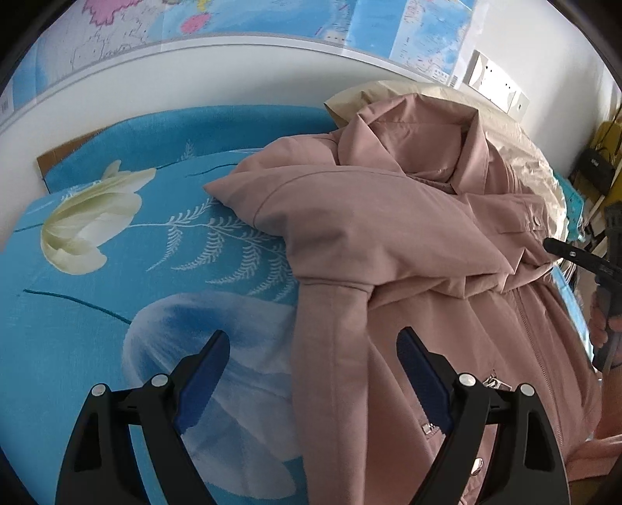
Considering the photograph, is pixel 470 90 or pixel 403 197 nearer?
pixel 403 197

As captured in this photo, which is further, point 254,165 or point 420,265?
point 254,165

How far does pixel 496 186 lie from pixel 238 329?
1.191ft

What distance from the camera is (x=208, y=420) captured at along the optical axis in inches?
4.07

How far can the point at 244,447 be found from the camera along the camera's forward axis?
98 millimetres

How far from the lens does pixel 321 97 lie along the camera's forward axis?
0.953 feet

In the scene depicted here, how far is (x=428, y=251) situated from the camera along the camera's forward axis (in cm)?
12.9

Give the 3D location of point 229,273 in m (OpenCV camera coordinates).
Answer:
(-0.059, 0.008, 0.167)

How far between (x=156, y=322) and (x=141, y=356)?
0.03 meters

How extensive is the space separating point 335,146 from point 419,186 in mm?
117

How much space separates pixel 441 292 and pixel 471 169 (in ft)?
0.61

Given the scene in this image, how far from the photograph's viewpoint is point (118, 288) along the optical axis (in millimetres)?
136

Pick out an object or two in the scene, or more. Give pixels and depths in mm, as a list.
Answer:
- blue flowered bedsheet (116, 280): 139 mm
- dusty-pink jacket (408, 241): 125 mm

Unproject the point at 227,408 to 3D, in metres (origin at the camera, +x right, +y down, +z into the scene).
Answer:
(-0.047, 0.082, 0.111)

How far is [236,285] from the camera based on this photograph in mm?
163

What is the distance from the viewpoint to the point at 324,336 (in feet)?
0.35

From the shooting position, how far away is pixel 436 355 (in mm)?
81

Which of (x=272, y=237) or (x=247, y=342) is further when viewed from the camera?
(x=272, y=237)
